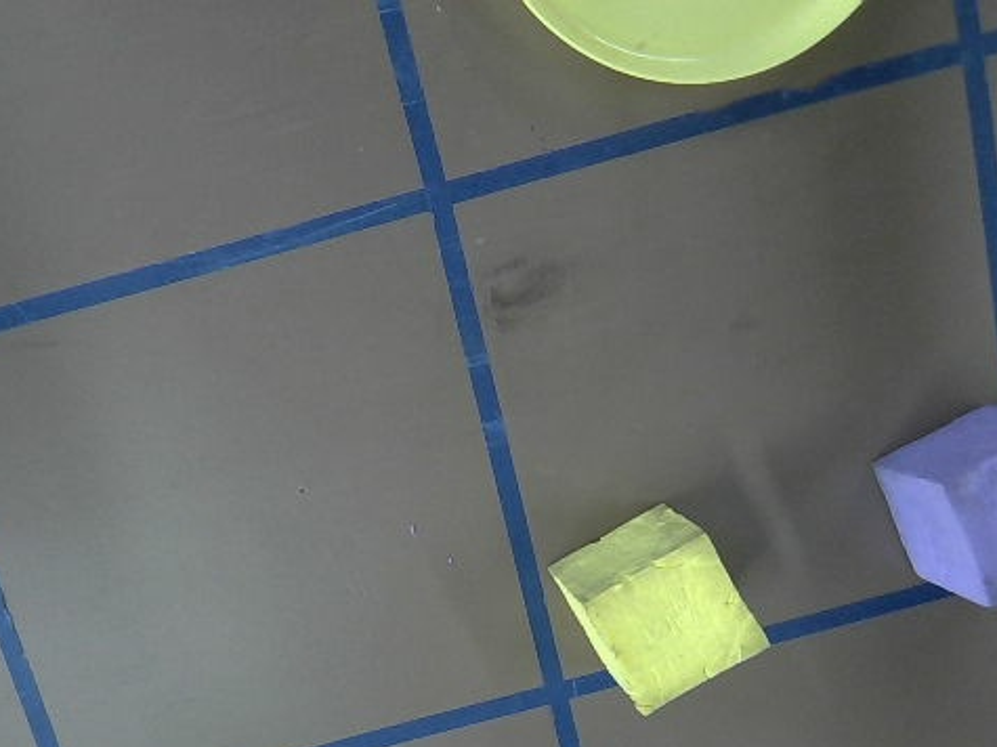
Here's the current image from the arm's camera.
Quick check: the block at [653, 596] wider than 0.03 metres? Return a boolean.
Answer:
true
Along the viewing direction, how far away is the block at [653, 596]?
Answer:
0.401 metres
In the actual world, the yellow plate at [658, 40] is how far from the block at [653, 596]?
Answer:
0.229 metres
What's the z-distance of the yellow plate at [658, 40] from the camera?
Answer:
0.399 metres
